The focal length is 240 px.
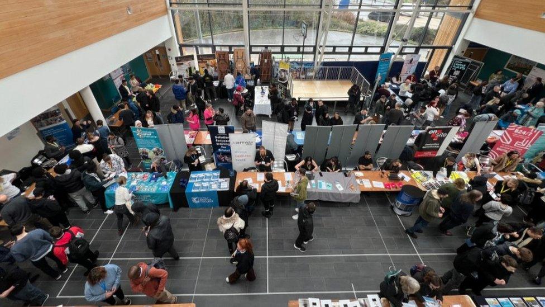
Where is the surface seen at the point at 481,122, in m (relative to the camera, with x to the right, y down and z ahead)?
(6.51, -0.96, 7.33)

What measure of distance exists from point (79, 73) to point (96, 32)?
61.4 inches

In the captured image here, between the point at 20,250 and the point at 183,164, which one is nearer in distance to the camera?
the point at 20,250

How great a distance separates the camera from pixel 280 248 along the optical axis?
579 centimetres

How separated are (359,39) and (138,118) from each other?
12.4 meters

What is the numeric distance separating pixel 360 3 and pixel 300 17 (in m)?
3.16

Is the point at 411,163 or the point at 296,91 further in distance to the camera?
the point at 296,91

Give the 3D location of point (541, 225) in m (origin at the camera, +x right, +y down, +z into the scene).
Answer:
(6.18, 1.64, 5.39)

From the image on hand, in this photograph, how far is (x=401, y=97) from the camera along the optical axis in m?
12.3

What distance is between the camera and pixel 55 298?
192 inches

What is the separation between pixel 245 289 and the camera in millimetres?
5012

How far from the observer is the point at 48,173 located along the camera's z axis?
6145 mm

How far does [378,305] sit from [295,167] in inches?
164

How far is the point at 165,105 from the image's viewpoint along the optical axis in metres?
12.2

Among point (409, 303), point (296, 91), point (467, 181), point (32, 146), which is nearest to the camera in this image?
point (409, 303)

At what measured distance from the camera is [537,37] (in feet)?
30.8

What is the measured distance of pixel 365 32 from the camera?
13328 millimetres

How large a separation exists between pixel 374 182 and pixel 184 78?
1070 centimetres

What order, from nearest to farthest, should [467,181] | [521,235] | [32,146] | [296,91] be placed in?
[521,235], [467,181], [32,146], [296,91]

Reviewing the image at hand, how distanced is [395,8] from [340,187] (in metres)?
11.2

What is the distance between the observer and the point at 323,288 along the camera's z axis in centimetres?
505

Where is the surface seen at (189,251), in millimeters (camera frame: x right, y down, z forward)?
(-2013, 2386, 5707)
